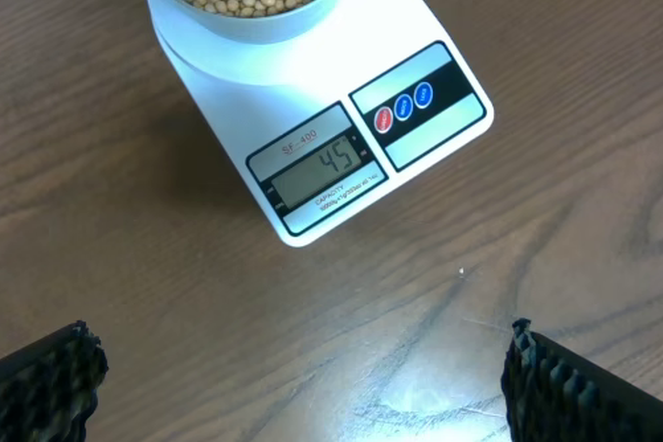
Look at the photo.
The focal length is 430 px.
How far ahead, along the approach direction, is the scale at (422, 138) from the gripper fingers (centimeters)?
17.8cm
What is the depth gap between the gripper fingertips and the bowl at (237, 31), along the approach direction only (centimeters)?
16.6cm
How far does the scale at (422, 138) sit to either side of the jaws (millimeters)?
right 70mm
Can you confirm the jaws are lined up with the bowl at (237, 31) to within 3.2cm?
nope
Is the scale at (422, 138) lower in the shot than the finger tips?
nope
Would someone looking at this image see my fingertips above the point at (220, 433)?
yep
